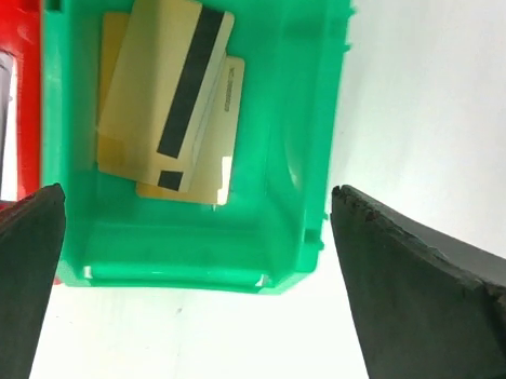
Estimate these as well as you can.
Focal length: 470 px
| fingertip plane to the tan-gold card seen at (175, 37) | 4.8 inches |
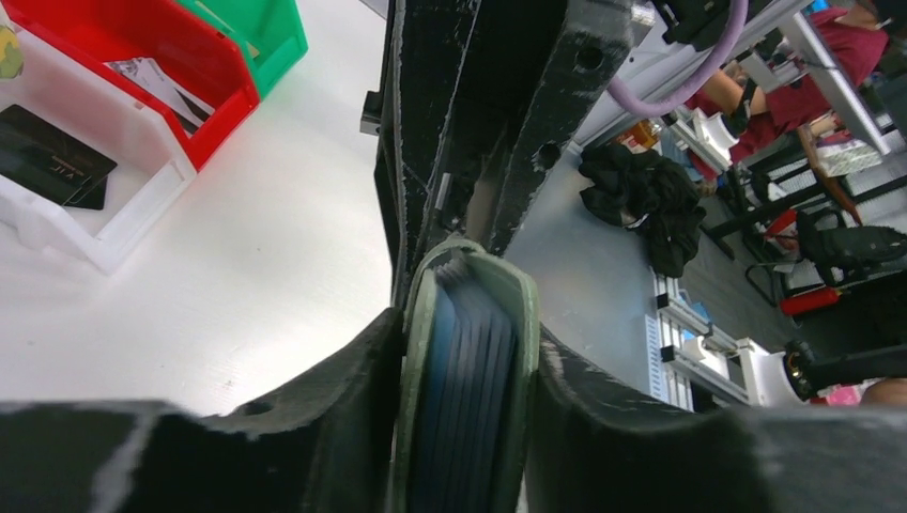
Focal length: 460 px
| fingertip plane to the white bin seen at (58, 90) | 10.4 inches |
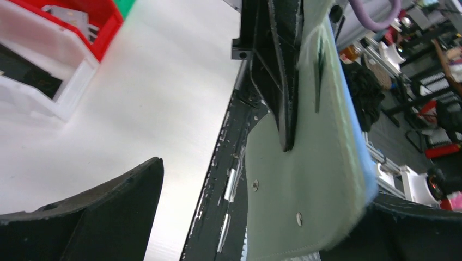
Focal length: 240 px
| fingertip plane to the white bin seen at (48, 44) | 10.3 inches |
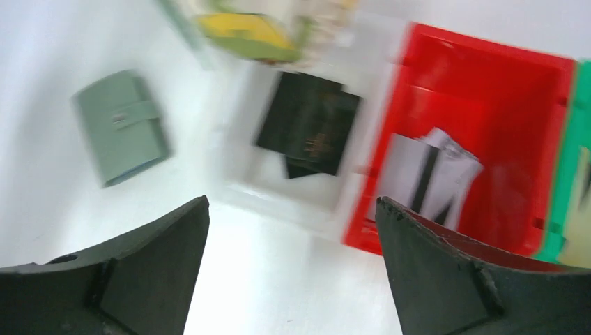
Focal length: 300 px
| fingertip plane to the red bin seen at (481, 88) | 5.7 inches |
